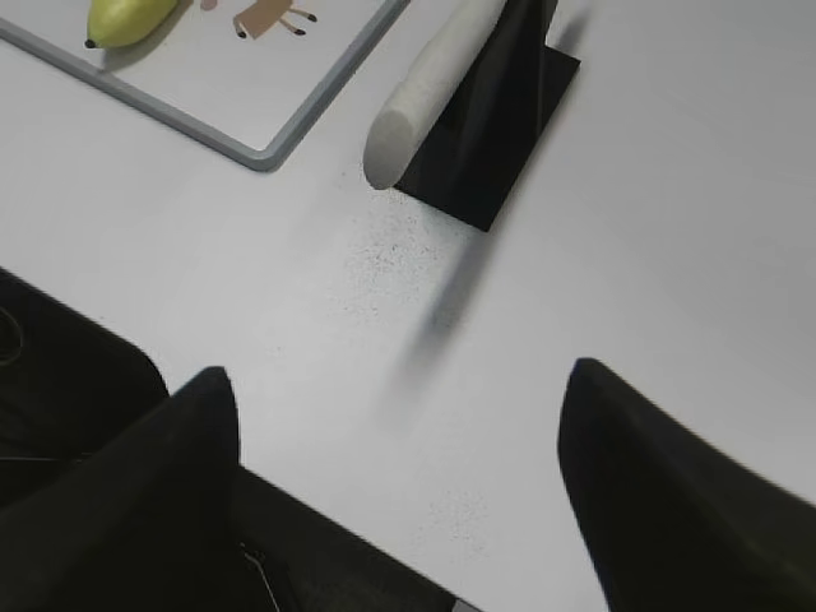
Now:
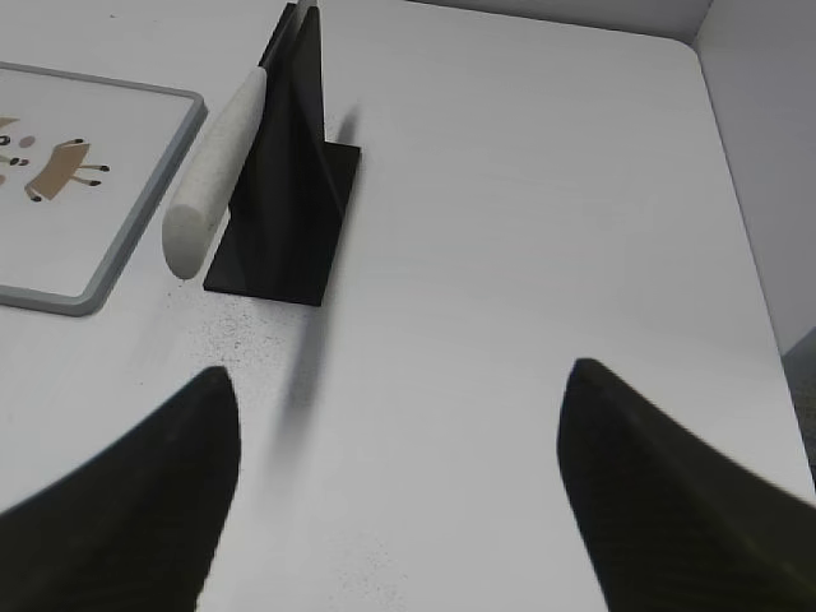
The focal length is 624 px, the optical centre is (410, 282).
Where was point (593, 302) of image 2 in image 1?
[792, 320]
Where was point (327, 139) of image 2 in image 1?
[547, 42]
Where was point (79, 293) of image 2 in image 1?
[262, 148]
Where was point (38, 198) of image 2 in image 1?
[244, 34]
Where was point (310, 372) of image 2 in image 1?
[459, 299]
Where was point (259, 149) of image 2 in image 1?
[485, 55]
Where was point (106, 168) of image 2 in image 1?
[313, 19]
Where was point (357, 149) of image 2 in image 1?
[576, 62]
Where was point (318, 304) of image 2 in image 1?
[486, 228]
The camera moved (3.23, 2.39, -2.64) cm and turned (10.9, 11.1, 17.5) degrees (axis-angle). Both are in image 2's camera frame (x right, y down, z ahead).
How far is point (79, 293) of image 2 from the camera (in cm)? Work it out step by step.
Same point in image 1: (262, 148)
Lens distortion: small
Corrected for the turn = (262, 148) rotated by (-10.9, -11.1, -17.5) degrees = (114, 334)
Disparity in y = 334 - 293 = 41 px
Pixels from centre = 334 - 282 = 52 px
Depth = (focal length · move down - pixels from centre · move ahead) / disparity = (624 · 2.39 - 52 · (-2.64)) / 41 = (1491.36 - (-137.28)) / 41 = 1628.64 / 41 = 39.7 cm
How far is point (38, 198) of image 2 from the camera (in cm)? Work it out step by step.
Same point in image 1: (244, 34)
Lens distortion: small
Corrected for the turn = (244, 34) rotated by (-10.9, -11.1, -17.5) degrees = (66, 228)
Disparity in y = 228 - 198 = 30 px
Pixels from centre = 228 - 282 = -54 px
Depth = (focal length · move down - pixels from centre · move ahead) / disparity = (624 · 2.39 - (-54) · (-2.64)) / 30 = (1491.36 - 142.56) / 30 = 1348.8 / 30 = 45.0 cm
